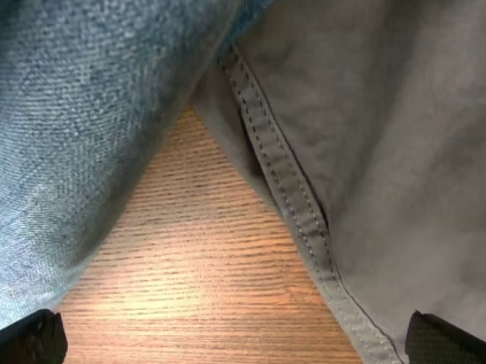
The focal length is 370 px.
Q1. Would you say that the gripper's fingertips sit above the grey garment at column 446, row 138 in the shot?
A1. No.

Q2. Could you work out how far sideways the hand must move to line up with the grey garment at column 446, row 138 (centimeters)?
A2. Around 5.8 centimeters right.

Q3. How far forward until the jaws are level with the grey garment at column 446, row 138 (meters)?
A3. 0.029 meters along the approach axis.

